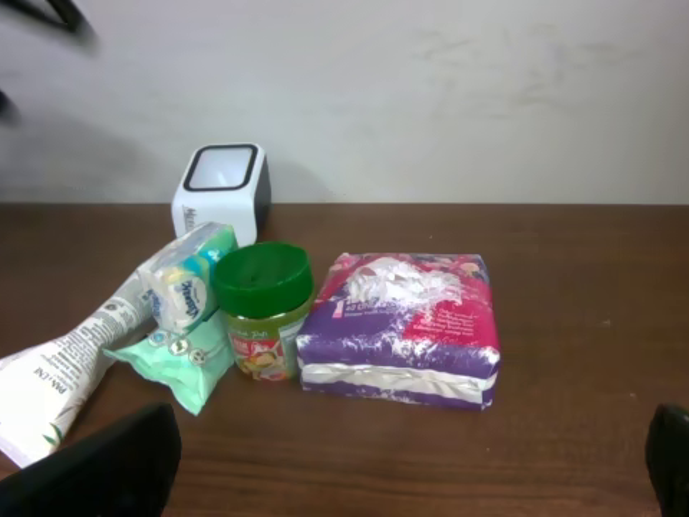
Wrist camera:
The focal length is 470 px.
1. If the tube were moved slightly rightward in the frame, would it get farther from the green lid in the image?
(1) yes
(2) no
2
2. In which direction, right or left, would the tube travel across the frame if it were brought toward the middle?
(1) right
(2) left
1
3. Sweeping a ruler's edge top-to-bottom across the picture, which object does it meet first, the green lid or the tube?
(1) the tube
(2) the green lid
2
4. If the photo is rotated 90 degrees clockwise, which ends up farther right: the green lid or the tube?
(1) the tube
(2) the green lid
2
